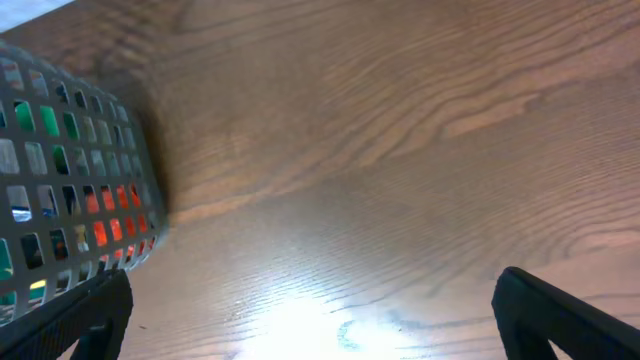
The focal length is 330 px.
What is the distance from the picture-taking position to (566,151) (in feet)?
1.231

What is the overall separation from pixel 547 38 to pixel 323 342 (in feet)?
1.506

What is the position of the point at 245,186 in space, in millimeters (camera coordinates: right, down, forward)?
(-94, 11, 427)

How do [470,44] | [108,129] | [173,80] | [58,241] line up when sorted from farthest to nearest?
[173,80] > [470,44] > [108,129] > [58,241]

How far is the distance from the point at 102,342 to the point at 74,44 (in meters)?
0.526

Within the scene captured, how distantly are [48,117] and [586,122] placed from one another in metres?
0.551

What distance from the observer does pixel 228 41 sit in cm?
42.7

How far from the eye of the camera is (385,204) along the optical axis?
40.3cm

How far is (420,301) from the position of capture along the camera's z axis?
15.72 inches

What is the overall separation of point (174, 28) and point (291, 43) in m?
0.165

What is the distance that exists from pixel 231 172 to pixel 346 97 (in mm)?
178

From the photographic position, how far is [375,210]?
0.405m

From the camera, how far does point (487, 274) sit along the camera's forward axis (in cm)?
38.8

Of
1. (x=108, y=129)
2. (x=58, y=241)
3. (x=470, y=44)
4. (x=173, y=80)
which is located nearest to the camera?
(x=58, y=241)

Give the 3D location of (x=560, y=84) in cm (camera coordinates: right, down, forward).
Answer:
(28.4, -11.0, 37.5)

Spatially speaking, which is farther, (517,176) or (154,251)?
(154,251)

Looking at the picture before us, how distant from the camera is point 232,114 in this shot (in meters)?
0.428

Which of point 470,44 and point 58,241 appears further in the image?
point 470,44

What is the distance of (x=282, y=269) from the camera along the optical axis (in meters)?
0.422

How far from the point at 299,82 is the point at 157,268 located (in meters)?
0.318

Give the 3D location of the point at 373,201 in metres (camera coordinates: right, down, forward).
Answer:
(0.070, 0.029, 0.405)

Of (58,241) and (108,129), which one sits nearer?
(58,241)

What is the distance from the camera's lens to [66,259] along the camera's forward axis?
25.5cm
